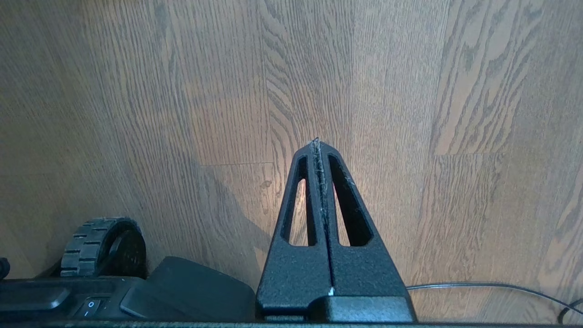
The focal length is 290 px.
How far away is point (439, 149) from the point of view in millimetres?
456

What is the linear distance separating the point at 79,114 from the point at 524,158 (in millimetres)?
703

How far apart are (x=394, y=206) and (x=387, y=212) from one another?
1.5 cm

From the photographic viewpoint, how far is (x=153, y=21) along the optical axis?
39.8cm

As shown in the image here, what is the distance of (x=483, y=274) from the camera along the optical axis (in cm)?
55.4

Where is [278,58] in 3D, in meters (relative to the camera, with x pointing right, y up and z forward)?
(-0.019, 0.152, 0.412)

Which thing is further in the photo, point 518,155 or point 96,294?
point 518,155

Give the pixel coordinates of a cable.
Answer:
(478, 284)

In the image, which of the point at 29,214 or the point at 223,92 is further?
the point at 29,214

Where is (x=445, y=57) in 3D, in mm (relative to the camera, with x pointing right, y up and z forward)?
(213, 151, 403)

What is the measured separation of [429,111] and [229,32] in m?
0.31

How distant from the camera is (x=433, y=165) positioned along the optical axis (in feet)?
1.53

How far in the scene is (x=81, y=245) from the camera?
429 millimetres

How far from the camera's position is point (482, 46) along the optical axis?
0.40 metres

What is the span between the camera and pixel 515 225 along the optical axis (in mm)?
513

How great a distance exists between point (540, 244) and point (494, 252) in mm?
82

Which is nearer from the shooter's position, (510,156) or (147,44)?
(147,44)

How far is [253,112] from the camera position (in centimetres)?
44.5
